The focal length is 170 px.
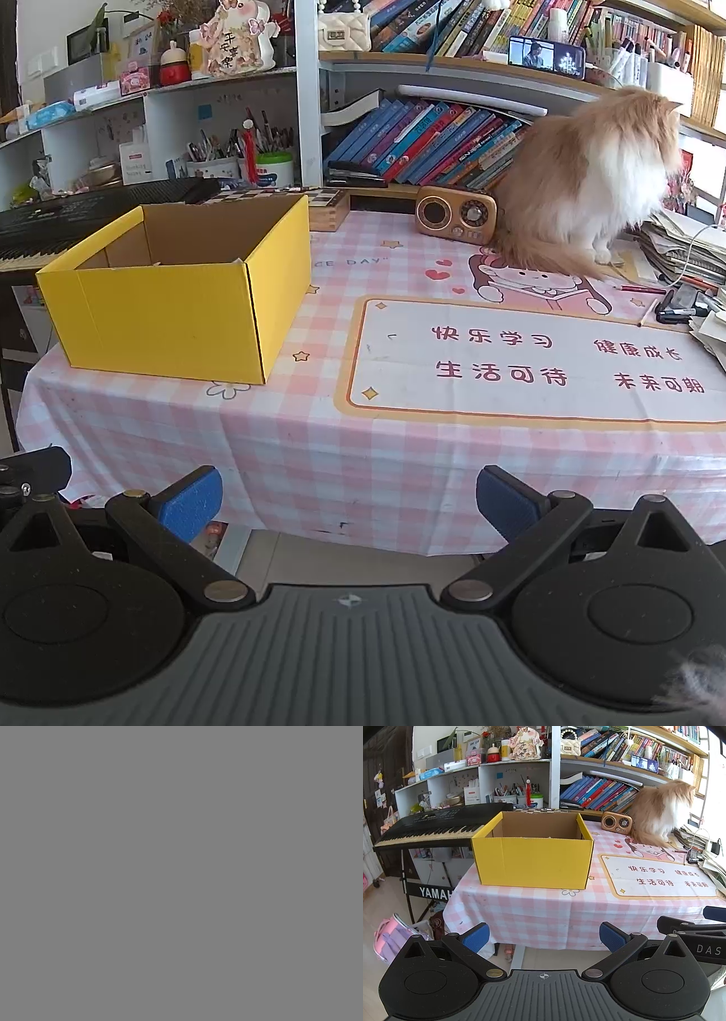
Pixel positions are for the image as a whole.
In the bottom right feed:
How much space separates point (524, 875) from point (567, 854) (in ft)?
0.331

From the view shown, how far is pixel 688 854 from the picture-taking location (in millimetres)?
575

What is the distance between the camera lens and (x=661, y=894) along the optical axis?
367mm

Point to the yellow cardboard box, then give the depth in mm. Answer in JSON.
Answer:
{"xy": [533, 864], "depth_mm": 338}

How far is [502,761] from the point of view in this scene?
2.312 ft

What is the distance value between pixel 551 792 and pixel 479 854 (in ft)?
1.949

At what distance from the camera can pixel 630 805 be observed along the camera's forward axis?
80.3cm

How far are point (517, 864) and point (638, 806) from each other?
2.171ft

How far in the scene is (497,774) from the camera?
948mm

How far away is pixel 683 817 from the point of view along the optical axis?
0.514 metres

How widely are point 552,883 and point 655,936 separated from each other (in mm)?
346

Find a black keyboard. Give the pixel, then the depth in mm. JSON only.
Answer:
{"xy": [431, 828], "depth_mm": 706}

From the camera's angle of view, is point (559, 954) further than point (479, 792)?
Yes

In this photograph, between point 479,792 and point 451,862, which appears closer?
point 479,792

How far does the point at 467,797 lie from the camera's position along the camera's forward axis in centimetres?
87.4

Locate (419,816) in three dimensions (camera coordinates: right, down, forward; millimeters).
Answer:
(-820, -437, 816)

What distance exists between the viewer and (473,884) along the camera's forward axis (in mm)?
380

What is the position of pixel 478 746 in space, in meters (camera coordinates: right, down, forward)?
(-0.421, -0.869, 0.752)

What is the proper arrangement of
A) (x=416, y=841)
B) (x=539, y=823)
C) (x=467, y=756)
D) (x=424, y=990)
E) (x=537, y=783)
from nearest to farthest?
(x=424, y=990) < (x=539, y=823) < (x=416, y=841) < (x=467, y=756) < (x=537, y=783)
